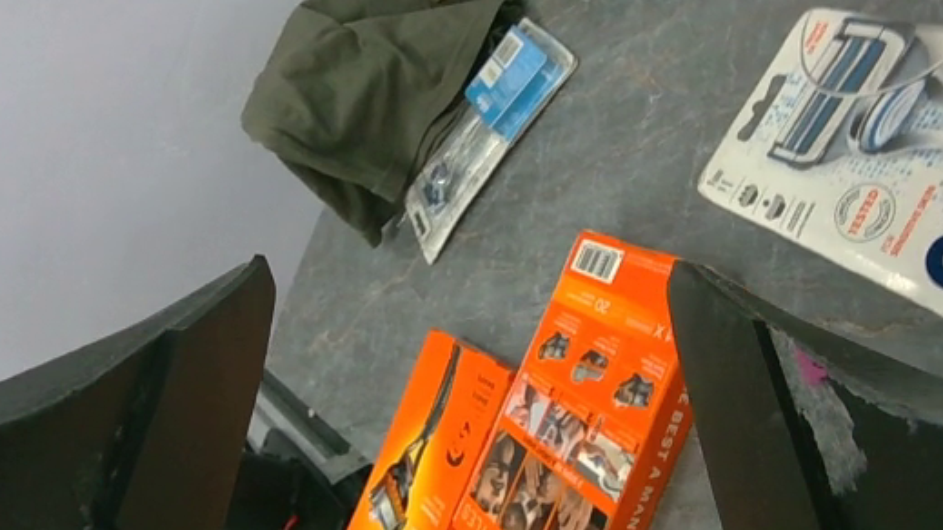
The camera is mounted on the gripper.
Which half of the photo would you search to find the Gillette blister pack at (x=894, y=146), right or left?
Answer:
Right.
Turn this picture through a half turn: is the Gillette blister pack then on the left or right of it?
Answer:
Left.
